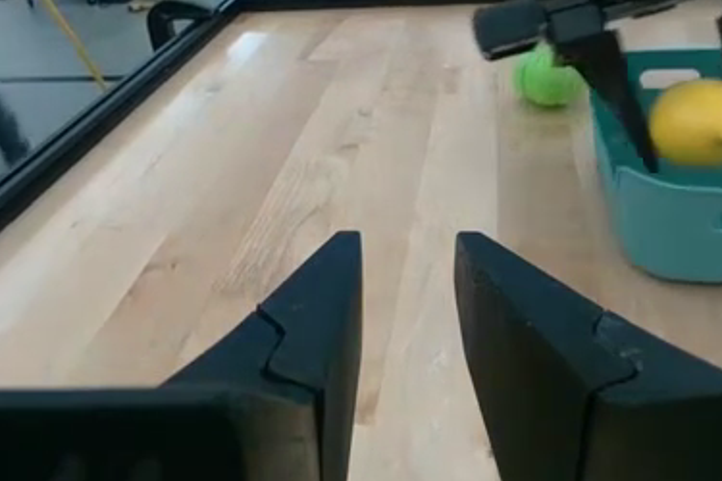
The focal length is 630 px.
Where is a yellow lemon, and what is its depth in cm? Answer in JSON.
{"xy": [703, 114], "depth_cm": 27.5}
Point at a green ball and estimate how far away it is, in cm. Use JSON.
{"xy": [549, 83], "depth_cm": 43.1}
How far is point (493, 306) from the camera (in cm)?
8.5
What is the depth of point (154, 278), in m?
0.330
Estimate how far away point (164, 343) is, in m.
0.287
